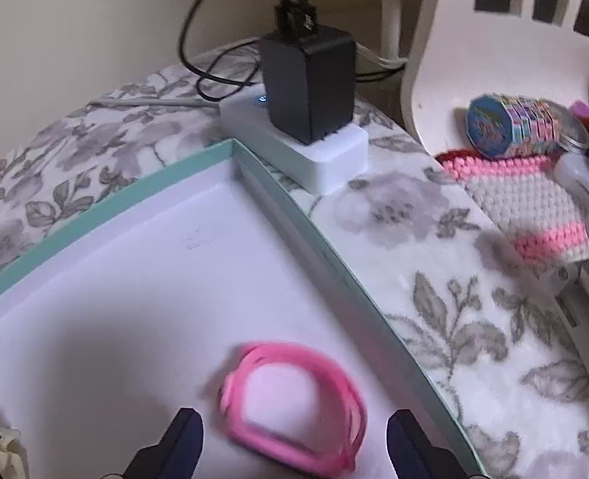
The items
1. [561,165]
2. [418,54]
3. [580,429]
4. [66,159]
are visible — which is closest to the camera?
[580,429]

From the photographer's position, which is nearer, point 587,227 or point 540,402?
point 540,402

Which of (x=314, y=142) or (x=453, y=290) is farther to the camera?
(x=314, y=142)

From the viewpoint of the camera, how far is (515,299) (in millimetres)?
169

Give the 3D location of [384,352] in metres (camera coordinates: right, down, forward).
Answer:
(0.039, 0.047, 0.142)

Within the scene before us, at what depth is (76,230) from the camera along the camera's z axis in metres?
0.20

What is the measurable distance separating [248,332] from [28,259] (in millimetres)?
157

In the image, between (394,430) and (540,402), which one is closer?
(394,430)

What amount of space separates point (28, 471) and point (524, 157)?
43.9cm

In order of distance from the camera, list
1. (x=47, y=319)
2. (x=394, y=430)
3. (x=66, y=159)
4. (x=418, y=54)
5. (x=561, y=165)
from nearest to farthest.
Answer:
(x=394, y=430)
(x=47, y=319)
(x=418, y=54)
(x=561, y=165)
(x=66, y=159)

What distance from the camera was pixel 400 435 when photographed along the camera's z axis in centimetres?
9.2

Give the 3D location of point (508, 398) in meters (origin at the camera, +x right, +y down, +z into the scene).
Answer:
(0.107, 0.071, 0.136)

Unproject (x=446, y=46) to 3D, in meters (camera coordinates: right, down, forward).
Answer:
(0.108, -0.149, 0.214)

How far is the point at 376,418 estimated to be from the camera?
0.444 feet

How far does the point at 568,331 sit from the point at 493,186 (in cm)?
12.6

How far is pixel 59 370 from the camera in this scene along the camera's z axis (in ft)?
0.52

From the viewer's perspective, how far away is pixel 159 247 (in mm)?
205

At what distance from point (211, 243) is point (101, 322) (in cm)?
8.0

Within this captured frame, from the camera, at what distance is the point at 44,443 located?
0.435ft

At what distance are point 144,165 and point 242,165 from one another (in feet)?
0.31

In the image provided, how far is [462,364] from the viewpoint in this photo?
0.15 metres

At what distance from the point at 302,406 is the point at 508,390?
10.4 centimetres

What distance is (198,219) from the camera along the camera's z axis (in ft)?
0.71
